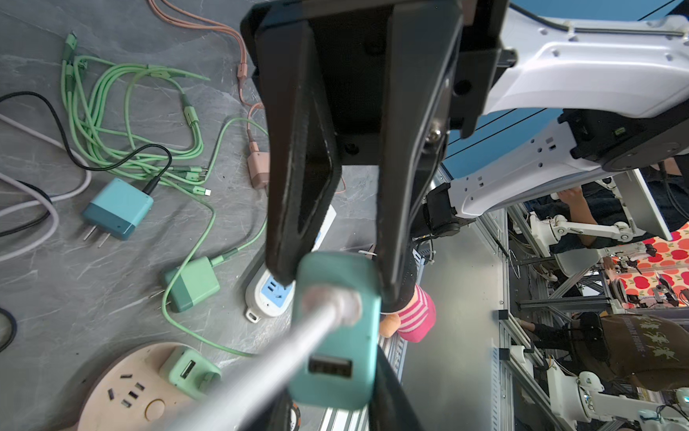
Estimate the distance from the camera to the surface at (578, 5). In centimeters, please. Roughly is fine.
55 cm from the camera.
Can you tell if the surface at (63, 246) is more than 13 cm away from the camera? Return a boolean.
True
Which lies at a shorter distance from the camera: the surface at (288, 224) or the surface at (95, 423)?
The surface at (288, 224), I think.
